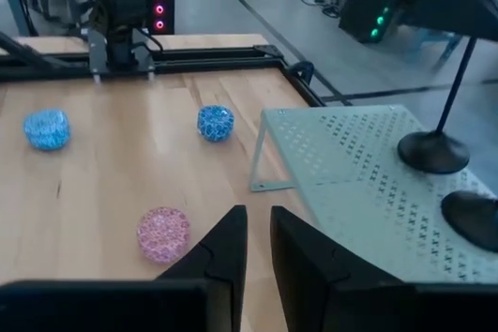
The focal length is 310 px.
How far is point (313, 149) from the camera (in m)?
0.339
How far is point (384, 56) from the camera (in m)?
3.011
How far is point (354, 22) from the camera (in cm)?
324.8
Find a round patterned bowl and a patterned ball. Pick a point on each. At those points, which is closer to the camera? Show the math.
Round patterned bowl: pixel (162, 231), depth ≈ 35.2 cm
Patterned ball: pixel (214, 118), depth ≈ 51.1 cm
Depths: 35.2 < 51.1
Closer to the camera: round patterned bowl
